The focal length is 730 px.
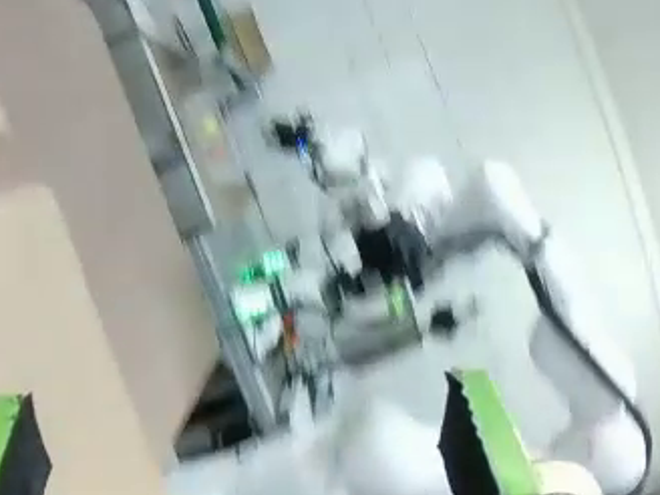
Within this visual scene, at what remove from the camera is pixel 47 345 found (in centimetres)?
39.9

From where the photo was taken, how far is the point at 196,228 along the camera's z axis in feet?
6.580

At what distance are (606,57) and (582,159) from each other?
564 mm

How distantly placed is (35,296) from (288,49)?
3344 mm

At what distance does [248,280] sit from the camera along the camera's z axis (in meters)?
2.309

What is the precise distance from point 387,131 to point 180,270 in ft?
8.946

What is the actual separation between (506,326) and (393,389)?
0.610m

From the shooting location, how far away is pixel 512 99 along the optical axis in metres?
3.658

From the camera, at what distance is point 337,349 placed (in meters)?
3.029

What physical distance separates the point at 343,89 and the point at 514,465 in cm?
361.4

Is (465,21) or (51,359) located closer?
(51,359)

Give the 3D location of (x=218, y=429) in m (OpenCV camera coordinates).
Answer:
(-0.322, 0.544, 2.110)

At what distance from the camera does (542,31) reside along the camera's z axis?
361.2 centimetres

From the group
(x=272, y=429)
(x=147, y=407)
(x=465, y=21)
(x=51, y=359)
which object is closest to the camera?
(x=51, y=359)

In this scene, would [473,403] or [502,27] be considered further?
[502,27]

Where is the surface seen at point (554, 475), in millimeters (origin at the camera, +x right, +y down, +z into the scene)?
(36, 36, 110)

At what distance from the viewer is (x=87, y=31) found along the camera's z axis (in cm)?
99.5

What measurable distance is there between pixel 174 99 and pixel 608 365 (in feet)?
4.621

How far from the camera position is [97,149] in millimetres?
870

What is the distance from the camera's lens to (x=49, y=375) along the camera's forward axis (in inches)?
15.31

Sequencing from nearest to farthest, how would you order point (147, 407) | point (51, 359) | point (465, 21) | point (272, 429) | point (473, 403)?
1. point (473, 403)
2. point (51, 359)
3. point (147, 407)
4. point (272, 429)
5. point (465, 21)

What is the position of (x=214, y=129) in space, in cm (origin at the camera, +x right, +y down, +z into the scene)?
(-36.7, -37.6, 229.1)

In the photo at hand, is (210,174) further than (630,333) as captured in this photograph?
No
